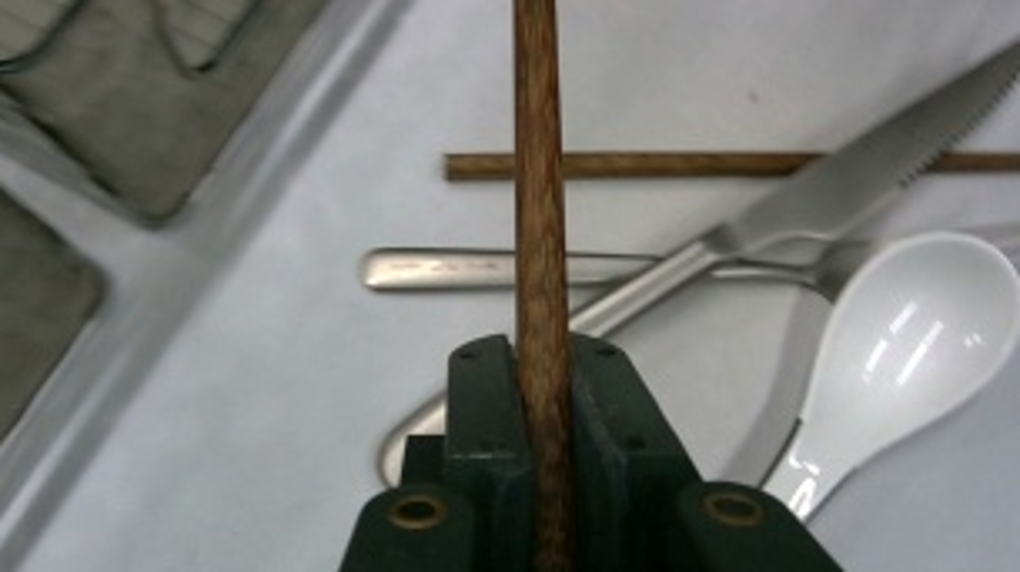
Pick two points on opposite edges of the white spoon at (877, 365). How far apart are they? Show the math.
Actual span ≈ 3.6 cm
Edges: (830, 318), (932, 420)
Span in pixels = sqrt((932 - 830)^2 + (420 - 318)^2) = 144 px
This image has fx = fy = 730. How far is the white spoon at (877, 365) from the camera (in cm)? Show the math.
Depth = focal length * actual span / span in pixels = 730 * 3.6 / 144 = 18.2 cm
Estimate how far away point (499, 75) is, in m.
0.23
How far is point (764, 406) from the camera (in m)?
0.20
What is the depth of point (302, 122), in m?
0.22
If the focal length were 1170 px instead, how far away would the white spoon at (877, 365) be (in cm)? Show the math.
Depth = focal length * actual span / span in pixels = 1170 * 3.6 / 144 = 29.2 cm
